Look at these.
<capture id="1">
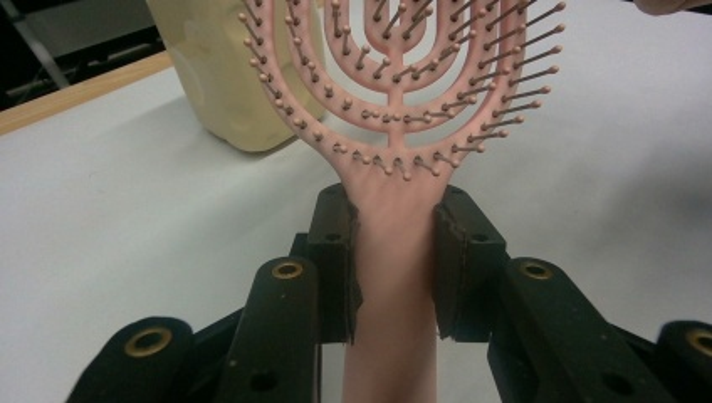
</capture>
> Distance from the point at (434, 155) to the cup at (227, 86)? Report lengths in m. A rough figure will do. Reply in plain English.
About 0.16 m, straight-line.
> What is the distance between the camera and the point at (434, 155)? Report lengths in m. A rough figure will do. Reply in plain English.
0.09 m or so.
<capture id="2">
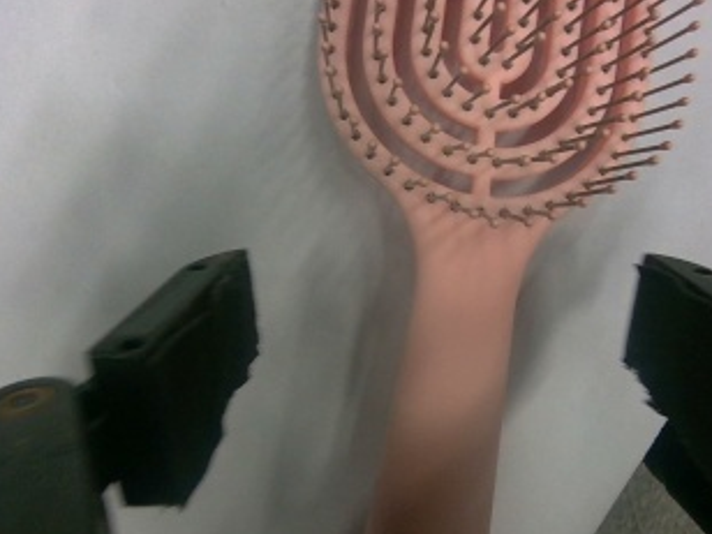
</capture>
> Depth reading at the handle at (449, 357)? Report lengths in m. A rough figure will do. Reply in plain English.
Looks like 0.10 m.
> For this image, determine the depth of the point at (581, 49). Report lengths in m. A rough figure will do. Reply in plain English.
About 0.10 m from the camera.
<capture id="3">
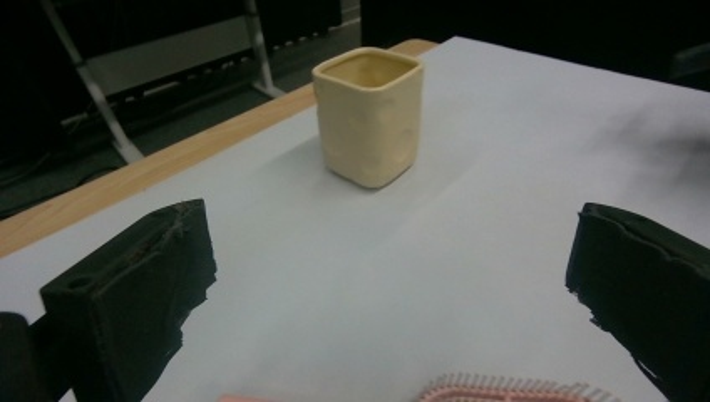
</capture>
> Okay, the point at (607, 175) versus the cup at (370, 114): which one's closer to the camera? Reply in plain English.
It's the cup at (370, 114).
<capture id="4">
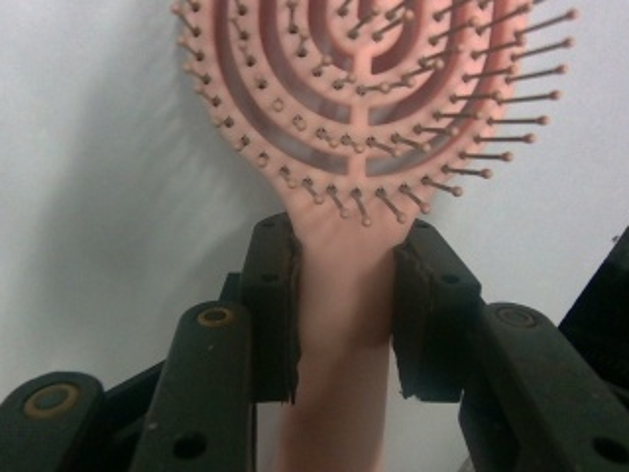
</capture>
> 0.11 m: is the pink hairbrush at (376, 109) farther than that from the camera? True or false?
false
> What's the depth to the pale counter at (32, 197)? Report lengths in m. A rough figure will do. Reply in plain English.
Looks like 0.10 m.
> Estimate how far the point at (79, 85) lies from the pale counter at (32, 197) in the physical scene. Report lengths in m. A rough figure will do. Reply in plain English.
0.03 m or so.
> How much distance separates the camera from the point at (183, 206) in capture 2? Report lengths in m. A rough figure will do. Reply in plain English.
0.12 m from the camera.
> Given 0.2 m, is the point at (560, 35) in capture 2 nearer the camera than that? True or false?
true
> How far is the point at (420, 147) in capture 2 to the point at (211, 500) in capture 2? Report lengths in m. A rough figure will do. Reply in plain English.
It comes to 0.10 m.
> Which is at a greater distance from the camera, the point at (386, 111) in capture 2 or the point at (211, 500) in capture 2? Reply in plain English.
My answer is the point at (211, 500) in capture 2.
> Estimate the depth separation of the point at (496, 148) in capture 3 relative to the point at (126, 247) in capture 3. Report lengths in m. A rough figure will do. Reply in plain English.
By about 0.34 m.
